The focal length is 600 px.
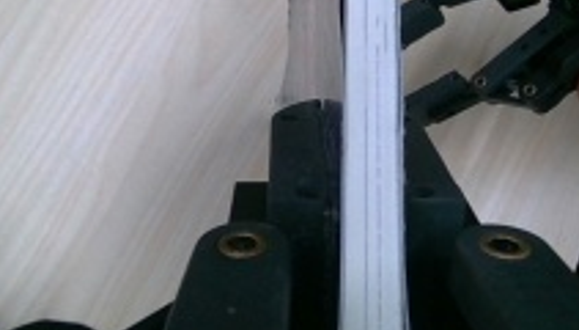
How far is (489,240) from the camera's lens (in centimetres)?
7.7

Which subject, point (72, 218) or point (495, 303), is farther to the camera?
point (72, 218)

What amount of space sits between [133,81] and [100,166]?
0.182 feet

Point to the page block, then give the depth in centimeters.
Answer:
(374,1), 7.7 centimeters

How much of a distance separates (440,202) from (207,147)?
28.1 cm

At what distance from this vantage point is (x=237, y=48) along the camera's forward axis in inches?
14.50

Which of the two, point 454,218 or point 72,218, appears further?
point 72,218

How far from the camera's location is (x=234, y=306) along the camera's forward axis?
65 millimetres

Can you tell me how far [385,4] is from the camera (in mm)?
77

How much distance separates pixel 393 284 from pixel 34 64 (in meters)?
0.35

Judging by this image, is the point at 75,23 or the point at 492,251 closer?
the point at 492,251

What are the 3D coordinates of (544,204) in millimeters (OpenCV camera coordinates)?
(150, 23, 351)

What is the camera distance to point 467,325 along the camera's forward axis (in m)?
0.08

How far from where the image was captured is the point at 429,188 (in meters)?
0.09

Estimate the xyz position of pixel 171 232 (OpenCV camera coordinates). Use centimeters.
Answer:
(-6.7, 3.8, 34.2)

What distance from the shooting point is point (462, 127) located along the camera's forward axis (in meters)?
0.36

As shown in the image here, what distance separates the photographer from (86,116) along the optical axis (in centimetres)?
35.6

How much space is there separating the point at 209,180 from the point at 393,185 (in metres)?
0.28
